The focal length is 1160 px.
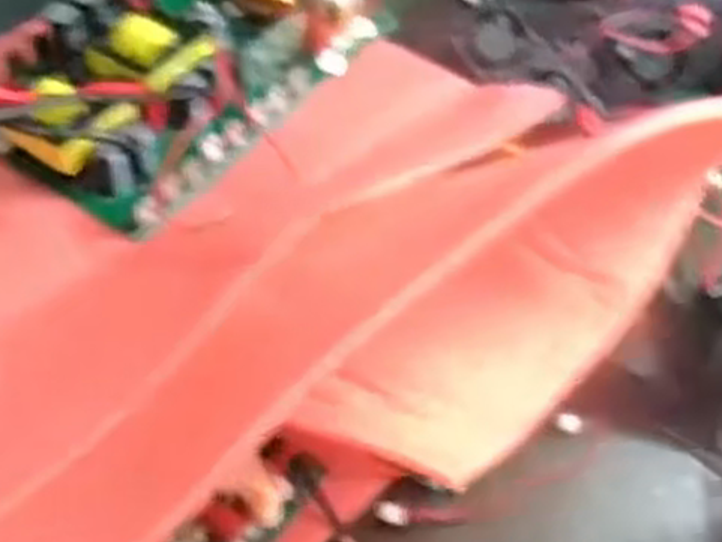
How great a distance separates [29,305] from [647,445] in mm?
281

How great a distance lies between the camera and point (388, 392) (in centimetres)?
43.5

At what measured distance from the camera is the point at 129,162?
1.791ft

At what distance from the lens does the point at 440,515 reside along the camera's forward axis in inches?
19.86

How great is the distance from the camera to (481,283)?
0.491 m

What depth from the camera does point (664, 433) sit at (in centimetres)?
53.4

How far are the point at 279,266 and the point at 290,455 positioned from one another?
108 mm

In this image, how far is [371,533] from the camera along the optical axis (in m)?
0.496

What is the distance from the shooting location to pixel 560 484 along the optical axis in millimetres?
517

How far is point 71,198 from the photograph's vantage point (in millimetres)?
553

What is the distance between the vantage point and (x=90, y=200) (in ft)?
1.827

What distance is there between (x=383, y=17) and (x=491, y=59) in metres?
0.072

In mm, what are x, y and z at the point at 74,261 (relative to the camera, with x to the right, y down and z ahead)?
(-131, -4, 521)

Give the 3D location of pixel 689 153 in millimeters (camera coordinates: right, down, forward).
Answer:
(138, -50, 501)

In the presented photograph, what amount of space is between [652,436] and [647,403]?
0.050 feet

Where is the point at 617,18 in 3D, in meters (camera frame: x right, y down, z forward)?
(0.143, -0.142, 0.663)

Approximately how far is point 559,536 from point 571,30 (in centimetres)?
29.1

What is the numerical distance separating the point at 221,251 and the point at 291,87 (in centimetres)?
13.0
